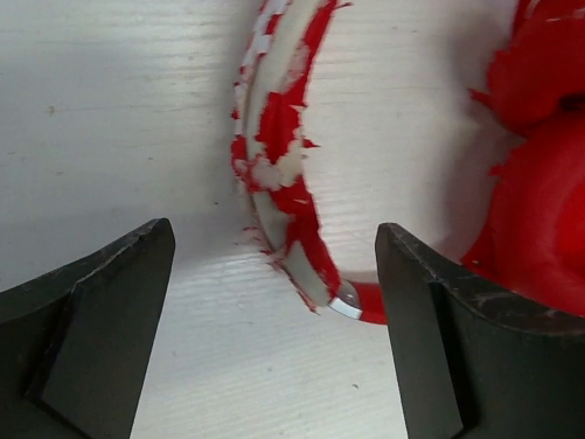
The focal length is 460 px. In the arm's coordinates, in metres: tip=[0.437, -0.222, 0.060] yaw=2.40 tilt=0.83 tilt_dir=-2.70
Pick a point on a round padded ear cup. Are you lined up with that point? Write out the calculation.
Round padded ear cup: pixel (579, 223)
Spot straight below the gripper: (261, 224)
Error right in the picture ≈ 0.124 m
Error up in the picture ≈ -0.005 m
Picture right, in the arm's axes = (cos(yaw), sin(yaw)) = (cos(2.40), sin(2.40)) = (-0.737, 0.675)
Picture up, in the arm's axes = (-sin(yaw), cos(yaw)) = (-0.675, -0.737)
Move = error right × picture right + error up × picture up = 0.124 × (-0.737, 0.675) + (-0.005) × (-0.675, -0.737) = (-0.088, 0.087) m
Goal = tip + move = (0.437, -0.222) + (-0.088, 0.087) = (0.349, -0.135) m
Length of the move = √((-0.088)² + 0.087²) = 0.124 m
Lined up (within 0.02 m)? 0.124 ≥ 0.02, so no
